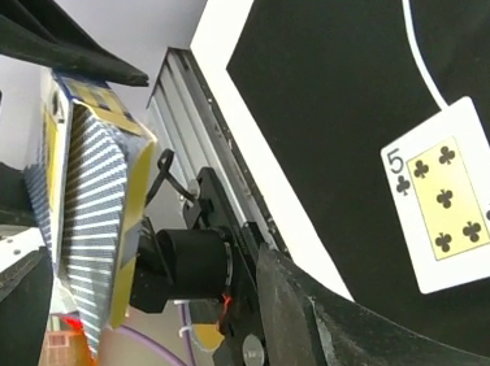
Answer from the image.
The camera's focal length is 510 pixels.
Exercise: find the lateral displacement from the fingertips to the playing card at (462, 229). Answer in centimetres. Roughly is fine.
It's 15 centimetres right.
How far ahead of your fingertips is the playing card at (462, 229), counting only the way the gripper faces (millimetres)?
Around 68 millimetres to go.
